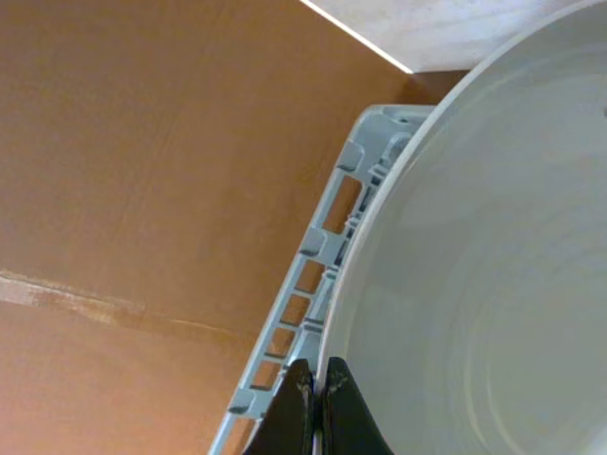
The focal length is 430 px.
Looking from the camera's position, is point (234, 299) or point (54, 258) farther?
point (234, 299)

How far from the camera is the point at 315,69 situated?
1.685ft

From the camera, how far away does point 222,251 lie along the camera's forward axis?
0.536m

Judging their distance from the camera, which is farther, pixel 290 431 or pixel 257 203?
pixel 257 203

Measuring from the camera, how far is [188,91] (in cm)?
47.4

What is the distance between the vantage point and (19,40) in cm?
41.5

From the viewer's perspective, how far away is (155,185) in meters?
0.489

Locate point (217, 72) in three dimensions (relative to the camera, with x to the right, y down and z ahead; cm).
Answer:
(-9.4, -17.1, 47.8)

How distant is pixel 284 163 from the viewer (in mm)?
531

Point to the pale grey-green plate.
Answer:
(561,255)

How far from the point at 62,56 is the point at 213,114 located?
0.153m

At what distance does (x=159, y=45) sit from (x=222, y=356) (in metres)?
0.382

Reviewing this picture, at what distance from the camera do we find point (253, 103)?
50.0cm

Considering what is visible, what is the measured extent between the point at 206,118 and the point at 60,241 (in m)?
0.206

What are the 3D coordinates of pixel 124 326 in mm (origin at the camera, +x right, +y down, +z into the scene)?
(-211, 117, 519)

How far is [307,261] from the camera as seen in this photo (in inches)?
17.64

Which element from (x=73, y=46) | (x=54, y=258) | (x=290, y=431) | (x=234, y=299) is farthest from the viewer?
(x=234, y=299)

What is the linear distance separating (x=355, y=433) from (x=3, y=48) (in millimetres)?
495
